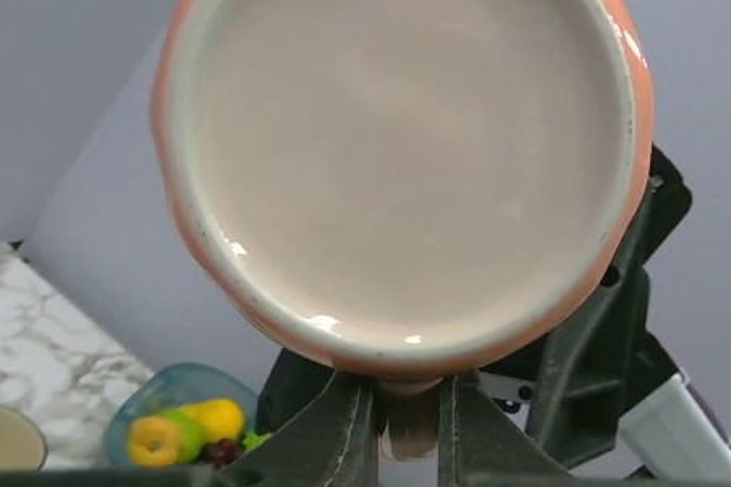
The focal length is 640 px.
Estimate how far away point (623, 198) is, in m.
0.100
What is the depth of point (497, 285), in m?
0.104
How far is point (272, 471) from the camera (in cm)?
7.6
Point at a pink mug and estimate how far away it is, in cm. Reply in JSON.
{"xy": [403, 107], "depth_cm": 10.0}
